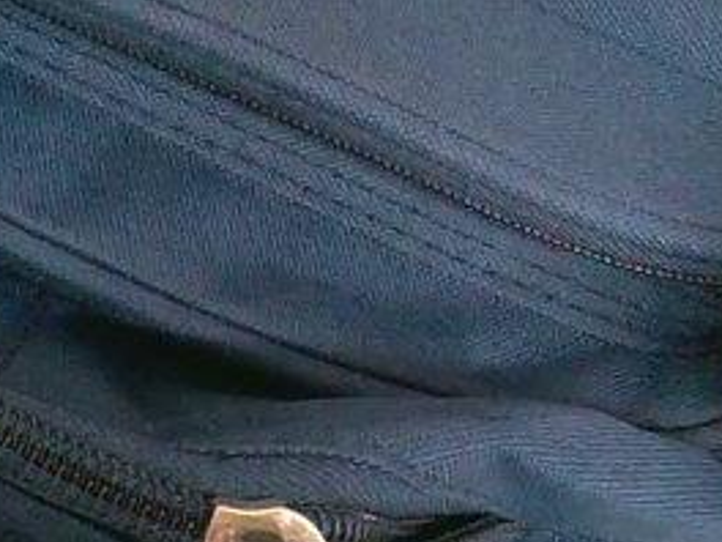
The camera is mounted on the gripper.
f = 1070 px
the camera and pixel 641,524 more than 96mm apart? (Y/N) Y
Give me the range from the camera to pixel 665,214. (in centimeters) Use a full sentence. The depth of pixel 665,214 is 15.4cm.
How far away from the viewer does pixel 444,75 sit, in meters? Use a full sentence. Pixel 444,75 is at a depth of 0.150m.
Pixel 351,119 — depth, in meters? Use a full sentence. The estimated depth of pixel 351,119 from the camera is 0.144m.
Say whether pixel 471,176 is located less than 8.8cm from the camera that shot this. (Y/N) N
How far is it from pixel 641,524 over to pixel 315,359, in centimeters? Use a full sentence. The distance of pixel 641,524 from pixel 315,359 is about 4.9cm.
